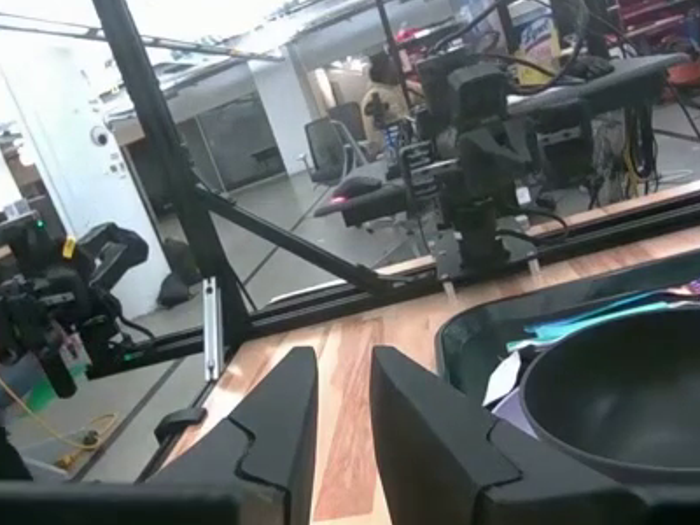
### The surface at (646,231) is how far from the camera (m)?
0.74m

### Give me the depth of the surface at (95,142). (Unit: m)
4.32m

### What's the depth to the surface at (70,53) (m)?
4.16m

